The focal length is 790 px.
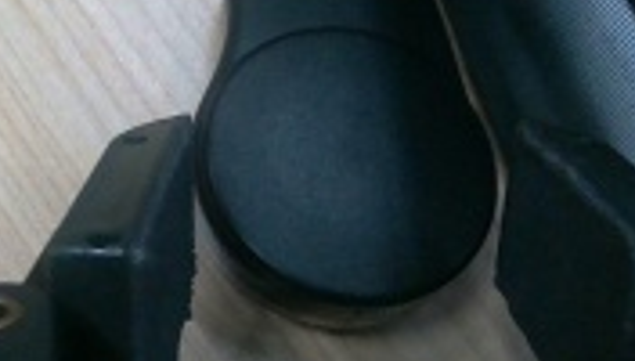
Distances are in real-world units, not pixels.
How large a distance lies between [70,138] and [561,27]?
80 millimetres

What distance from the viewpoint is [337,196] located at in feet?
0.40

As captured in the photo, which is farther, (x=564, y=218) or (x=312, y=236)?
(x=312, y=236)

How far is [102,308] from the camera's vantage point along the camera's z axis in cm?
7.0

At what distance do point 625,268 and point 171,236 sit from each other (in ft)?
0.15

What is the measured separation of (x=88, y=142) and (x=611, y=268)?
88mm

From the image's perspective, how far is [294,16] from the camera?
11.9 centimetres

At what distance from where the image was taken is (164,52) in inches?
5.56

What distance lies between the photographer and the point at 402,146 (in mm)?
110

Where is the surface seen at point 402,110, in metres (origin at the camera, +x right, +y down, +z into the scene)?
(0.012, -0.010, 0.114)

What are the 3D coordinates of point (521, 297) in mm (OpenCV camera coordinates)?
(24, 14, 96)

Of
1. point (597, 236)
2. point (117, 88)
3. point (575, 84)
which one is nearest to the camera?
point (597, 236)

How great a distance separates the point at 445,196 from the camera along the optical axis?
10.8cm

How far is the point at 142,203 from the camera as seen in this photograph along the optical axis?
78 millimetres

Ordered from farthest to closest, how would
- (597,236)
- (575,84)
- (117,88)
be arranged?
(117,88) > (575,84) > (597,236)

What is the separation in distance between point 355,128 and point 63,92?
2.15 inches

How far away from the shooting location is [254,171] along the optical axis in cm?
11.4

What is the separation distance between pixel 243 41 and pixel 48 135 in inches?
1.54

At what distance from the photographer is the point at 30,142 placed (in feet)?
0.42

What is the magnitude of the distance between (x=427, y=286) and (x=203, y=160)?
3.5cm

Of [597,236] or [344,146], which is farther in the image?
[344,146]

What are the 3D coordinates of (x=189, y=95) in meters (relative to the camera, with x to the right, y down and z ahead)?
(-0.023, -0.015, 0.139)

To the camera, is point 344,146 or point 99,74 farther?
point 99,74
